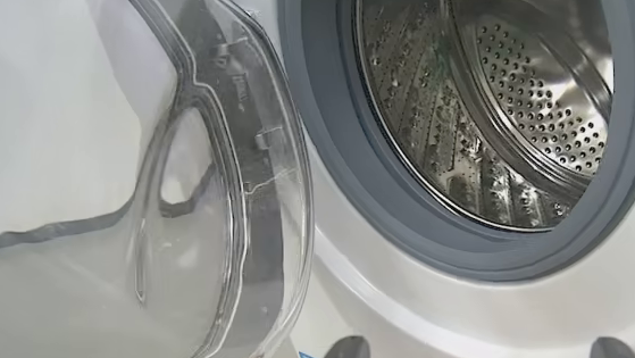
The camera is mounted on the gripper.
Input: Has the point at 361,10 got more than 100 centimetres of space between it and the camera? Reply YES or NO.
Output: NO
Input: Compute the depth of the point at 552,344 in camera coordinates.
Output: 42.6 centimetres
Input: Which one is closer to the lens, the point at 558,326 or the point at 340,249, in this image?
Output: the point at 558,326
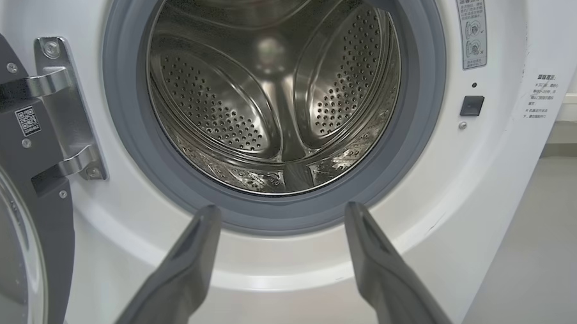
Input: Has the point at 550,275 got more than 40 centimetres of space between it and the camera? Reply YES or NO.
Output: YES
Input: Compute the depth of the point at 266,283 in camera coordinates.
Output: 42.5 centimetres
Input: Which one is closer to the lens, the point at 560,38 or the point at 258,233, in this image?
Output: the point at 560,38
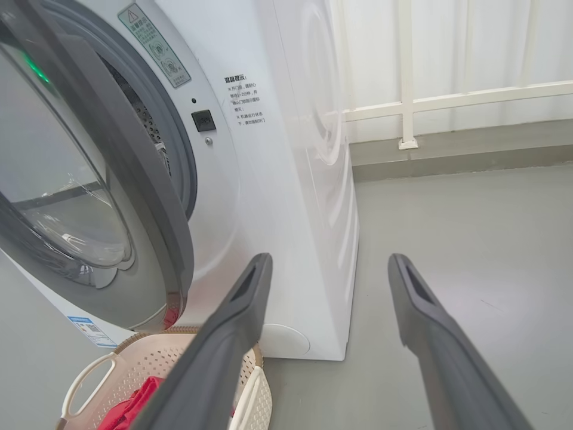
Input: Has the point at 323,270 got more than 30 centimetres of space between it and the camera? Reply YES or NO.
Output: YES
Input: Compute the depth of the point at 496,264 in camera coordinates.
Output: 64.4 centimetres
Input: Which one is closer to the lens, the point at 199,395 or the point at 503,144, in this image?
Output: the point at 199,395
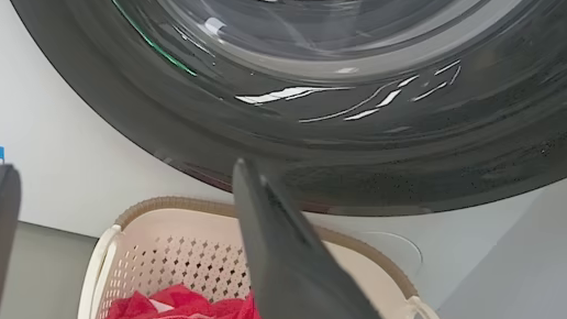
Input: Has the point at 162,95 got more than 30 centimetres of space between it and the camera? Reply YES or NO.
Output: YES
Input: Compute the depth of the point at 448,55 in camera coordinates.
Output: 47.5 centimetres
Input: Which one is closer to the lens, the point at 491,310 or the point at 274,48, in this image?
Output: the point at 274,48
